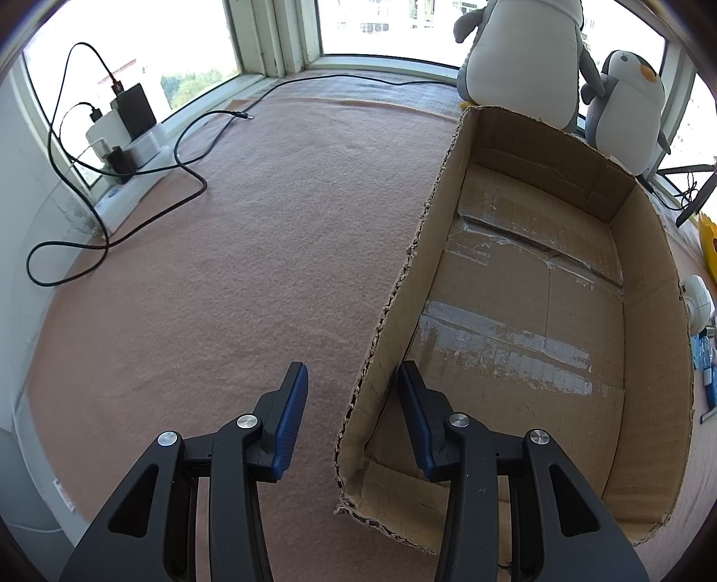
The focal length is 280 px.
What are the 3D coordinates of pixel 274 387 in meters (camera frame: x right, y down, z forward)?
(-0.041, 0.046, 0.133)

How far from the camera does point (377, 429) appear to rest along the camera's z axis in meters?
0.12

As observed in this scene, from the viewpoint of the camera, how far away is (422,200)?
0.19 meters

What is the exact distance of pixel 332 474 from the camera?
0.368 feet

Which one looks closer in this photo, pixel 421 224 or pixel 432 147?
pixel 421 224

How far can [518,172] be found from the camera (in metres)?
0.19

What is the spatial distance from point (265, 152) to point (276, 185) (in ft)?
0.21

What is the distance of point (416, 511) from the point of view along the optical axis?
94 mm

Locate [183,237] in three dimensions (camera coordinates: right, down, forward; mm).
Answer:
(-138, -49, 190)

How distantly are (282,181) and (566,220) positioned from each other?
0.795ft

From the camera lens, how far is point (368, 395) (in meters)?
0.08

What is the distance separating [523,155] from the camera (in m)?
0.18

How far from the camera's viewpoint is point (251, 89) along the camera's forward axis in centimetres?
35.3

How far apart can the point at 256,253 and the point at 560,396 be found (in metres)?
0.21

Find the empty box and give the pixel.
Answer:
(650, 314)

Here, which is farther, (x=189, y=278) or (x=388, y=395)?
(x=189, y=278)

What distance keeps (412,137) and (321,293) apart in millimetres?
193

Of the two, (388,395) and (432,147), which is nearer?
(388,395)
